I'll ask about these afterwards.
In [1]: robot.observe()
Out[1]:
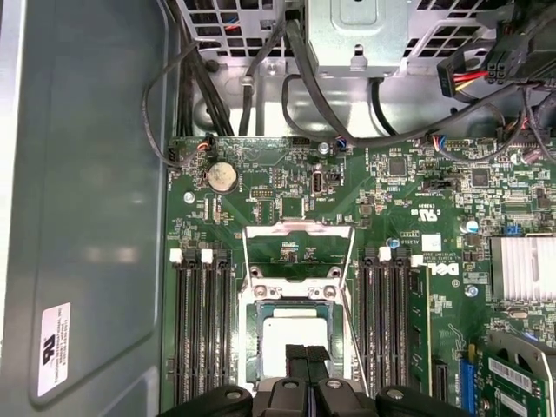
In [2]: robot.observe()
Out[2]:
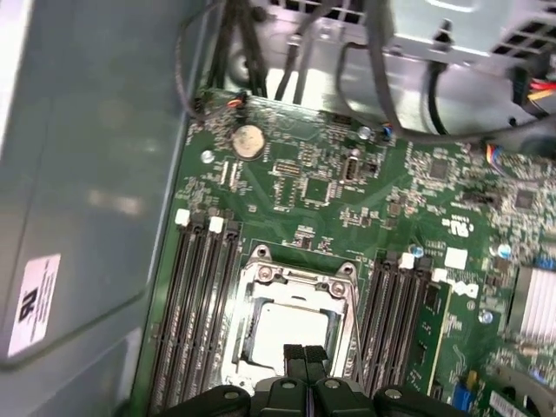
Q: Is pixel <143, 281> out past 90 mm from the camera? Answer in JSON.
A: {"value": true}
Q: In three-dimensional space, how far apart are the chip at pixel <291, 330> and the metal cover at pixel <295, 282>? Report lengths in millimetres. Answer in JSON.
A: {"value_mm": 29}
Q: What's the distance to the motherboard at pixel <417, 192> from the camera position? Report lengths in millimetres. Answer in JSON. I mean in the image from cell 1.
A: {"value_mm": 240}
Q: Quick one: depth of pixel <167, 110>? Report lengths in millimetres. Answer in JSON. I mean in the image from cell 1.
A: {"value_mm": 247}
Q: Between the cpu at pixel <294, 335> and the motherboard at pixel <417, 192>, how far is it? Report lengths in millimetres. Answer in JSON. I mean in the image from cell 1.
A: {"value_mm": 130}
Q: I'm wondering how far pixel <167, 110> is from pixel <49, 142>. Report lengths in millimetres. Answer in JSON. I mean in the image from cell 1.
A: {"value_mm": 141}
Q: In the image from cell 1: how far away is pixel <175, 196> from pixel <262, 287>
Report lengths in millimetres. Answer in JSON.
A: {"value_mm": 88}
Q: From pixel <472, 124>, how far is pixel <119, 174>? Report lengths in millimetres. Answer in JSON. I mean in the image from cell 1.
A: {"value_mm": 246}
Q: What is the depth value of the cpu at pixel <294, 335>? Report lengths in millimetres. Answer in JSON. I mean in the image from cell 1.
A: {"value_mm": 225}
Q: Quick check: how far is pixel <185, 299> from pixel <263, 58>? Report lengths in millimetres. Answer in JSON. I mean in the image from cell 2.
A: {"value_mm": 169}
